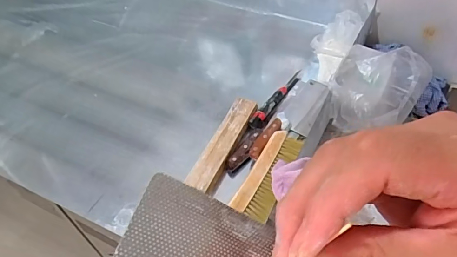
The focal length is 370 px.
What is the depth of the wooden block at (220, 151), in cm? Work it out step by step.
Edge pixels: (253, 100), (196, 189)
Real size ≈ 23.1 cm
Apparent size = √((253 − 196)² + (189 − 100)²) = 106 px
Depth = focal length × real size ÷ apparent size = 370 × 23.1 ÷ 106 = 80.6 cm
